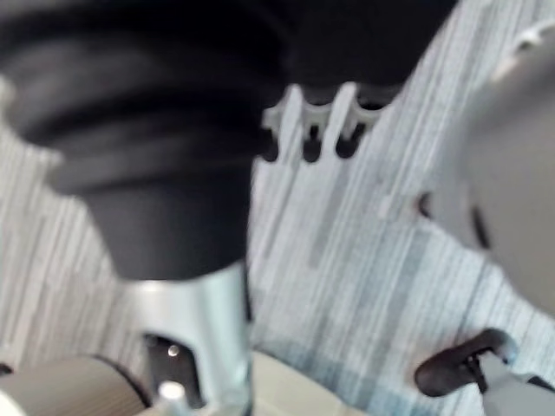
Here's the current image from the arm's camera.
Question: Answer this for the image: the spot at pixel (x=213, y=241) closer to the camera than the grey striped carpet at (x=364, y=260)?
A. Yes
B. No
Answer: A

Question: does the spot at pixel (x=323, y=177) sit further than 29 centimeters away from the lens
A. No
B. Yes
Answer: B

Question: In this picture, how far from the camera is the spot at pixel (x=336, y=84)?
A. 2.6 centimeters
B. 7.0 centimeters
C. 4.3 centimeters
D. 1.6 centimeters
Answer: B

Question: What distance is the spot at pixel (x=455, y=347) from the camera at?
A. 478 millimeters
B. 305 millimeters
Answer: A

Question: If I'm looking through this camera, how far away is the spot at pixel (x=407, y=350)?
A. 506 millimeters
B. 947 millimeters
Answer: A

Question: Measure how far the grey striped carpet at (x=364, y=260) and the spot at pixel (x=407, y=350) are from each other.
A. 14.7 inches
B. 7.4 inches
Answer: B

